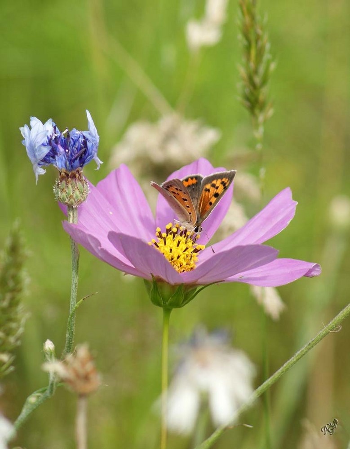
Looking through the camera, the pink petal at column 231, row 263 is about twenty-one centimetres away.
